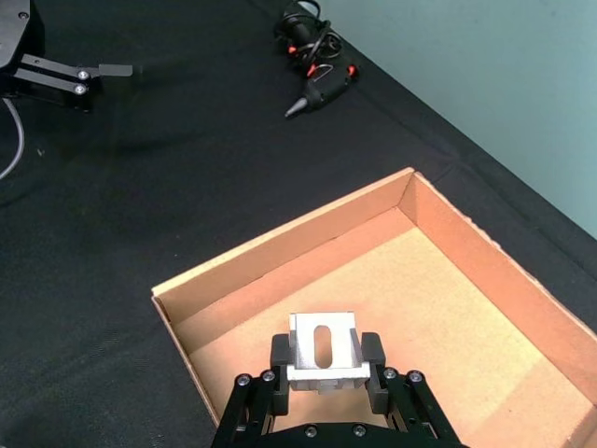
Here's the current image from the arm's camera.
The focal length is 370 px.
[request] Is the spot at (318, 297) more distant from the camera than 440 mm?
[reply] Nope
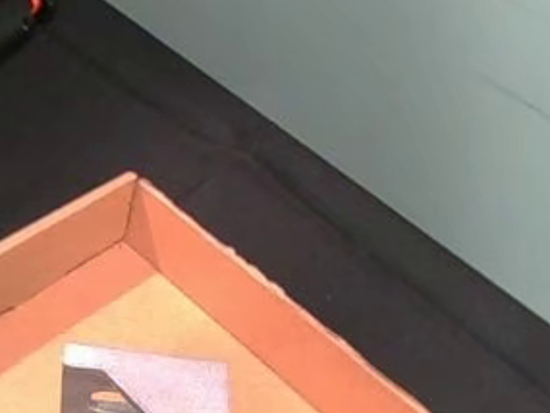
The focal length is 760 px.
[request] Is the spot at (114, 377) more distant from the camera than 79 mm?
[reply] Yep
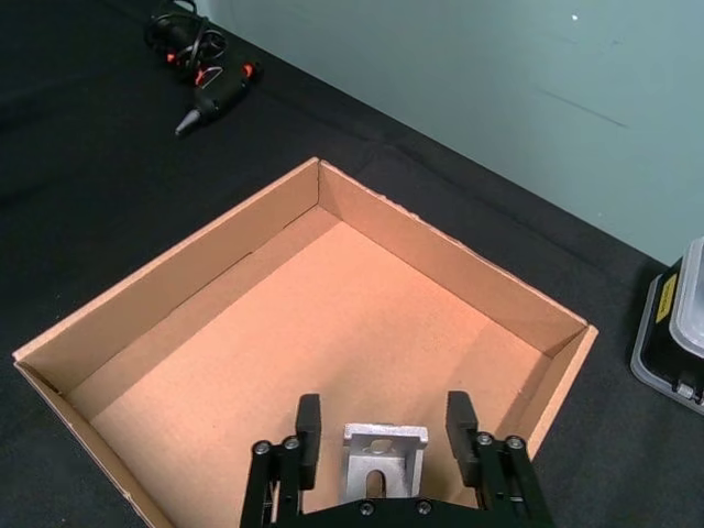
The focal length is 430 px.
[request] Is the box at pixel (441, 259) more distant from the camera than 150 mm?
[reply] Yep
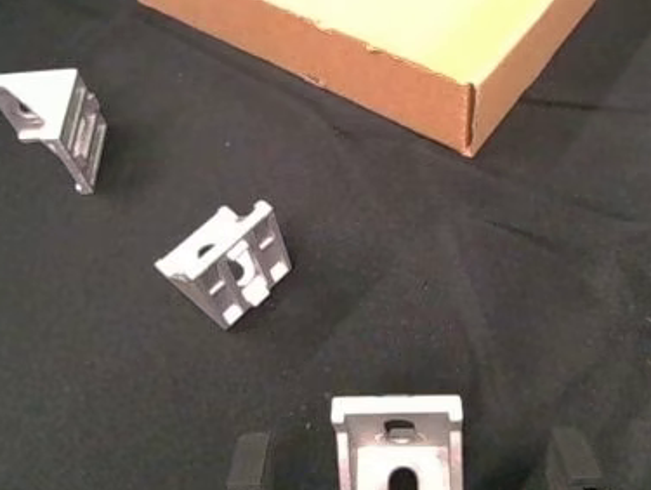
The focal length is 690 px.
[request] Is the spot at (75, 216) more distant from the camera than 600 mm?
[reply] Nope
